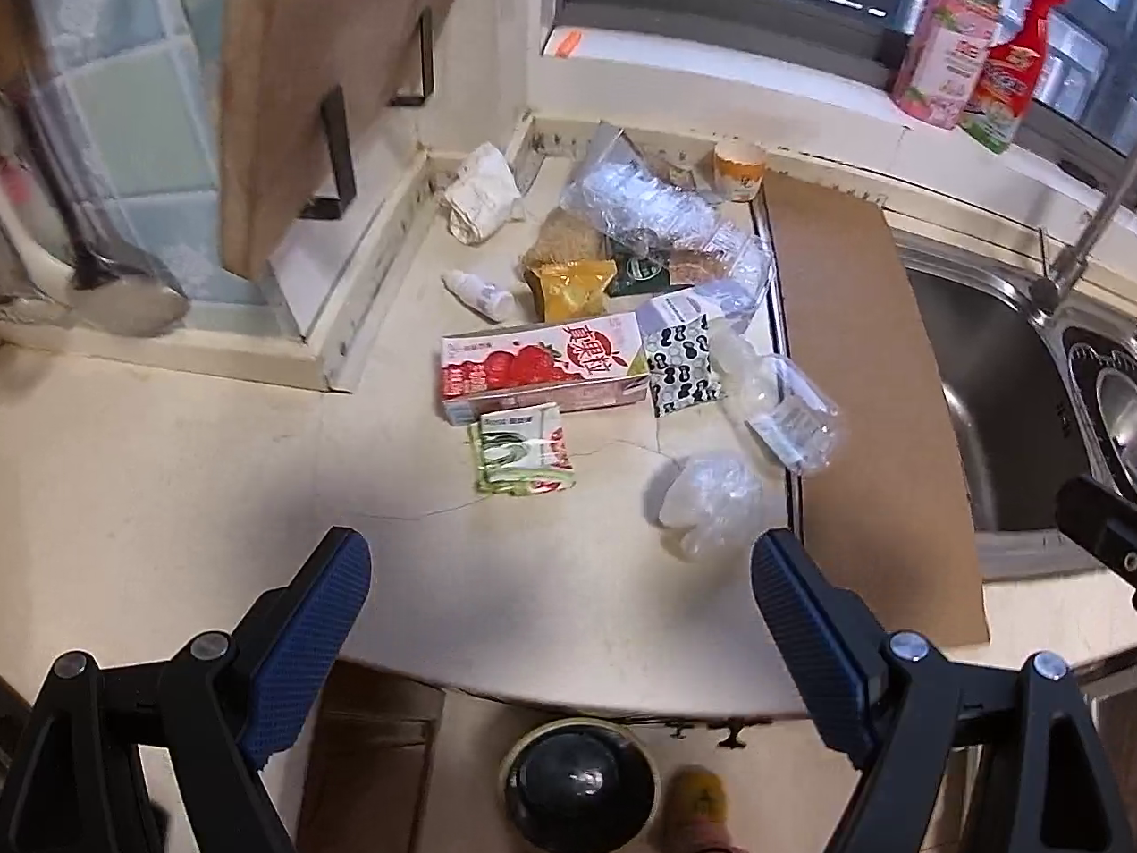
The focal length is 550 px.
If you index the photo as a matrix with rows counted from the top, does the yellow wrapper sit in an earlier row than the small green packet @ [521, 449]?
yes
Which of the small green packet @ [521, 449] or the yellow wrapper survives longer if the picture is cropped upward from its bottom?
the yellow wrapper
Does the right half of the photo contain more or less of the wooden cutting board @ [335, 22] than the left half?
less
